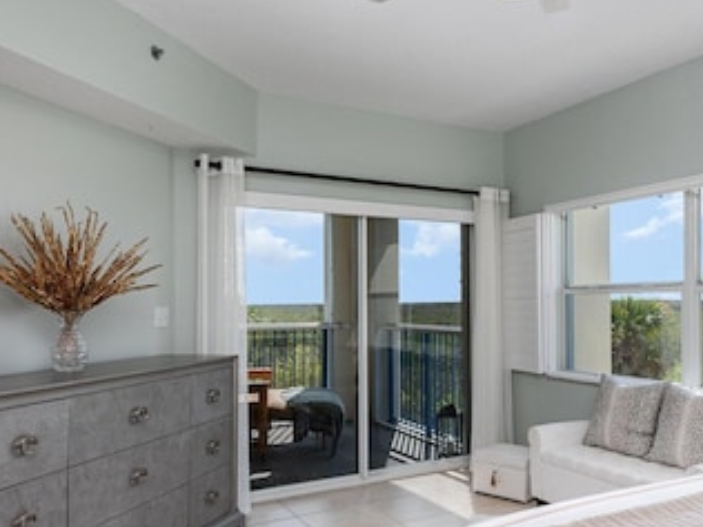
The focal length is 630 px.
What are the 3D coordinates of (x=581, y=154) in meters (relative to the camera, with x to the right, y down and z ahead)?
(1.60, -0.75, 4.22)

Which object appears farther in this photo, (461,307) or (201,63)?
(461,307)

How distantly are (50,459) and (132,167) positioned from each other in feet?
5.89

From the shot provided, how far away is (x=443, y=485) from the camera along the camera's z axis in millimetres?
4377

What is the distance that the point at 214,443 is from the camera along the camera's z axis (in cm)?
337

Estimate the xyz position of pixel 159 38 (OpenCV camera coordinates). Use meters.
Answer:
(-0.93, -1.11, 3.35)

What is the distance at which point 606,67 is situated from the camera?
361 cm

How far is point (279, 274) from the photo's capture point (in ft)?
14.3

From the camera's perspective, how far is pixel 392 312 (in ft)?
15.3

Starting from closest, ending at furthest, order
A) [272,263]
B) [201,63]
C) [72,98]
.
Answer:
[72,98] → [201,63] → [272,263]

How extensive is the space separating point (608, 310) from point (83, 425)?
322 centimetres

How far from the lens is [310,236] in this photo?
446cm

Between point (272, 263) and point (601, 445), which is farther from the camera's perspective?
point (272, 263)

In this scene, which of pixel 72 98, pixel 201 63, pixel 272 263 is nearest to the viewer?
pixel 72 98

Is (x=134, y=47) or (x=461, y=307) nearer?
(x=134, y=47)

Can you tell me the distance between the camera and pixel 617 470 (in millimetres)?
3175

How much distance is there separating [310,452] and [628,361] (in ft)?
7.41

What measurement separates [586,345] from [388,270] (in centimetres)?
154

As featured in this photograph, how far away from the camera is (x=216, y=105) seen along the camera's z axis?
3.80m

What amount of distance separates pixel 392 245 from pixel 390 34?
5.75ft

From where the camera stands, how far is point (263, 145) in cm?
428

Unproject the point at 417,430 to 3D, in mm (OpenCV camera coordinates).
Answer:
(521, 1284, 4788)

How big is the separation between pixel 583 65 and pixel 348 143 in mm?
1682
